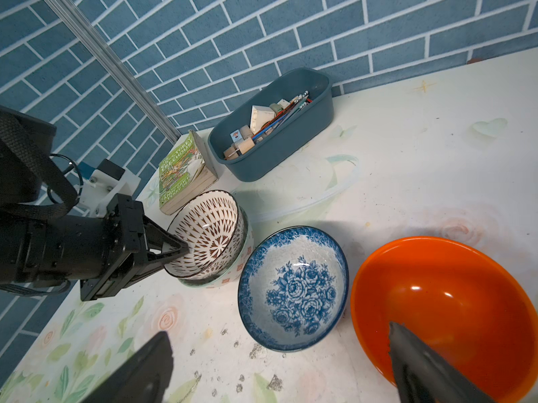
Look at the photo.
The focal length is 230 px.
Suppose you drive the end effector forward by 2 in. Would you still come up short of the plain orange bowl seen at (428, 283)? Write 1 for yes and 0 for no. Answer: 1
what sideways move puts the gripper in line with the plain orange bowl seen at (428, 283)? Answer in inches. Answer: right: 5.4
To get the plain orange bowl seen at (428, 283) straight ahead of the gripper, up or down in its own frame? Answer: down
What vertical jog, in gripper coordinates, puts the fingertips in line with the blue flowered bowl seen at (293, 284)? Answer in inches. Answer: down: 4.3
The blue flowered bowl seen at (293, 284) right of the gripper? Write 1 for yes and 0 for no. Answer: 1
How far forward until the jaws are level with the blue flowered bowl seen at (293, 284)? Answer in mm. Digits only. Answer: 141
